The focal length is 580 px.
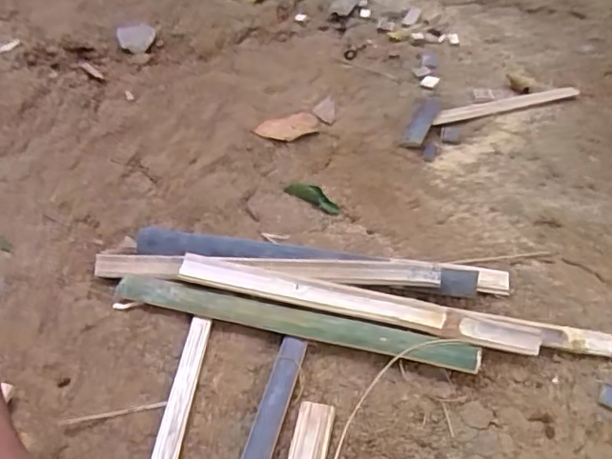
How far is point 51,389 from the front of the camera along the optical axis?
0.607m

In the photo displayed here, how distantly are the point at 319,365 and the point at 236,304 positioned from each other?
119 mm

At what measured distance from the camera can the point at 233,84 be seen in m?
1.064

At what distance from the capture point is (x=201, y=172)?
0.851m

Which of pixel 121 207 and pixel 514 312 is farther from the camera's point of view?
pixel 121 207

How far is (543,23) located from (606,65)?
0.623ft

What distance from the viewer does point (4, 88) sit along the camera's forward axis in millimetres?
1095

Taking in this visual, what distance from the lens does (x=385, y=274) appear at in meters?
0.652

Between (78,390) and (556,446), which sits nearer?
(556,446)

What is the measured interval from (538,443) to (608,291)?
239 millimetres

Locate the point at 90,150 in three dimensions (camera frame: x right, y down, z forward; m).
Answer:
(-0.323, -0.113, 0.929)

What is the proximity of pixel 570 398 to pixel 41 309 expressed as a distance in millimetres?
591

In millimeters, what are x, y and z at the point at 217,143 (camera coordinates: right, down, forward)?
(-133, -129, 934)

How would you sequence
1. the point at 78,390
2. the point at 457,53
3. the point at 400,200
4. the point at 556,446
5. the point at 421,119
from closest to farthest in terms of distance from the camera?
the point at 556,446 < the point at 78,390 < the point at 400,200 < the point at 421,119 < the point at 457,53

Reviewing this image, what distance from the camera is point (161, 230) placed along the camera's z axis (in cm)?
73.3

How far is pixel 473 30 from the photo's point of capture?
3.690ft

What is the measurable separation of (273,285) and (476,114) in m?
0.489

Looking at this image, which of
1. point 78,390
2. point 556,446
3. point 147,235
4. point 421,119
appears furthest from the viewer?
point 421,119

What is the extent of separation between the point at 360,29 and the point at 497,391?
843mm

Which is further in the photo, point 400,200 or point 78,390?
point 400,200

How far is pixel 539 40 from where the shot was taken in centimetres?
109.8

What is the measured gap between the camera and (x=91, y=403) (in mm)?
591

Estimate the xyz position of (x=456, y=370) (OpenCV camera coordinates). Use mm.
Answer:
(157, 148, 576)
